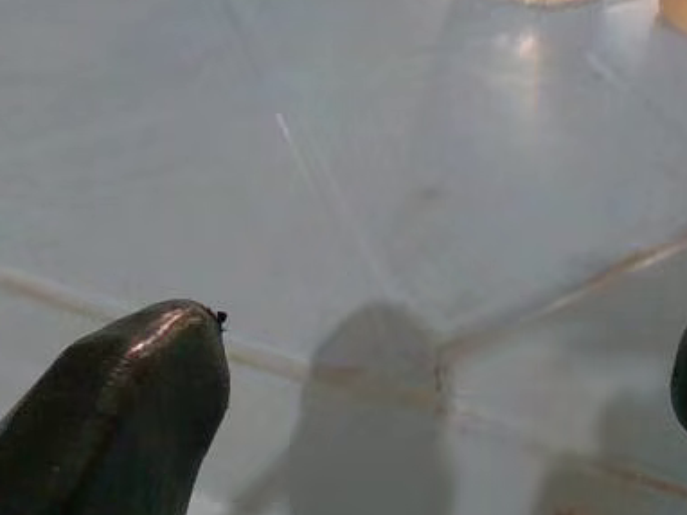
Prompt: Please compare point (594, 497) and point (142, 359) and say which is nearer to the camera. Tell me briefly.
Response: Looks like point (142, 359).

Prompt: Quick one: point (214, 366) nearer the lens than point (603, 119)?
Response: yes

Prompt: What's the range from the camera to point (364, 166)? Tell me briefly.
Response: Approximately 20.1 cm.

Prompt: Work out whether point (464, 371) or point (171, 189) is the more distant one. Tell me briefly.
Response: It's point (171, 189).

